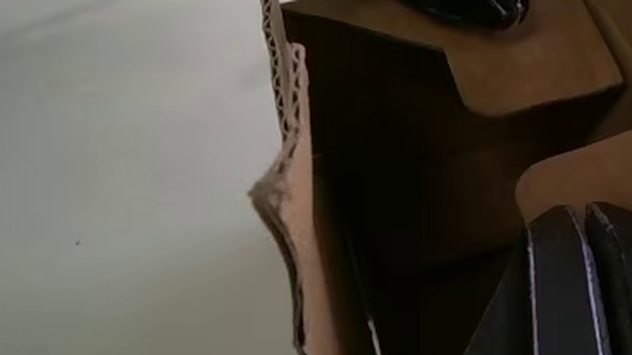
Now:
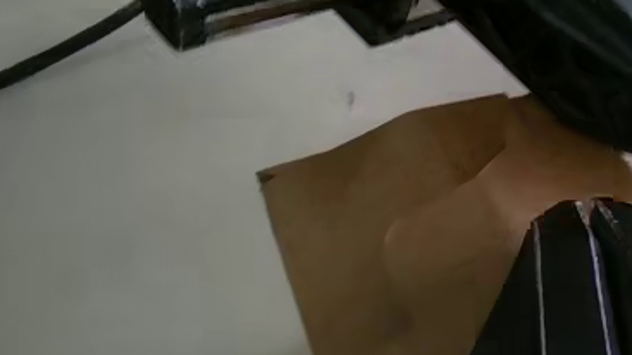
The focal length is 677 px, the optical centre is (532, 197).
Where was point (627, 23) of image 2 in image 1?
moved
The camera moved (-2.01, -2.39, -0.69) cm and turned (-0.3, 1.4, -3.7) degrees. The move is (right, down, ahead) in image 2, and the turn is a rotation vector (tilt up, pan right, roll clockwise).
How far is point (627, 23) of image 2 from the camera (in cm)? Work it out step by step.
Match in image 1: it moved, so can't triangulate
Depth by eye ≈ 11.8 cm
